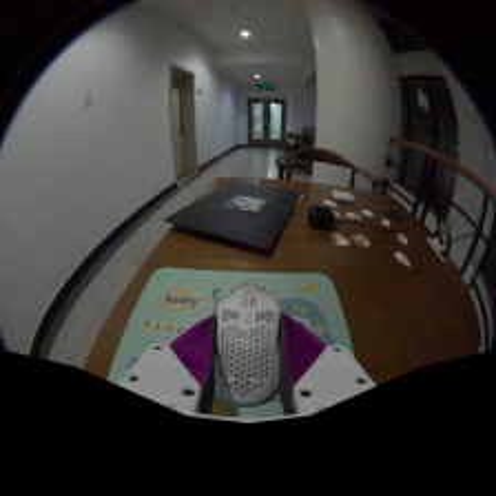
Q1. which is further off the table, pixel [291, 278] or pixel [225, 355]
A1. Pixel [225, 355].

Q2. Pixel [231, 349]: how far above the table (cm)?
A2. 6.2 centimetres.

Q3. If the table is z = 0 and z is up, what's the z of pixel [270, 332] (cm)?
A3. 6.8 centimetres.

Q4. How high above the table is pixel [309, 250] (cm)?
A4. 0.0 centimetres.

